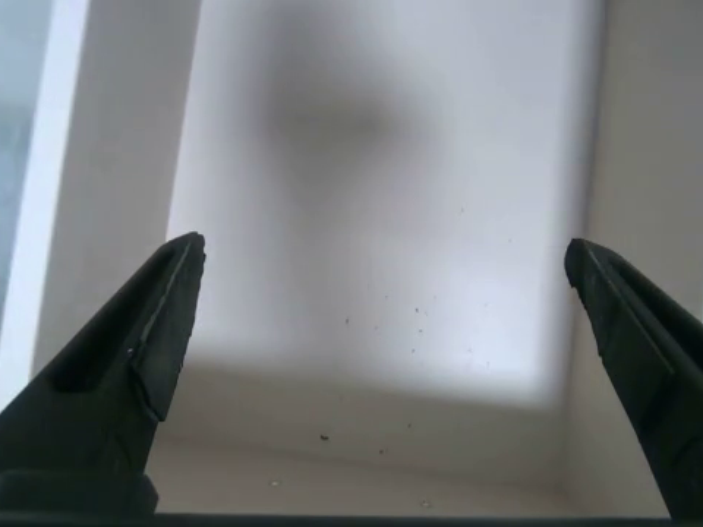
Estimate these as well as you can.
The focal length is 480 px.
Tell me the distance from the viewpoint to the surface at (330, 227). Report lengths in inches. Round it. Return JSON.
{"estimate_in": 14}
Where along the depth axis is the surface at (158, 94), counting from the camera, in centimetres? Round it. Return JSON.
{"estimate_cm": 33}
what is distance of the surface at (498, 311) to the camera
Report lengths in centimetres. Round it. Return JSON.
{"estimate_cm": 36}
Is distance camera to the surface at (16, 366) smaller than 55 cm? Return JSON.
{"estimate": true}
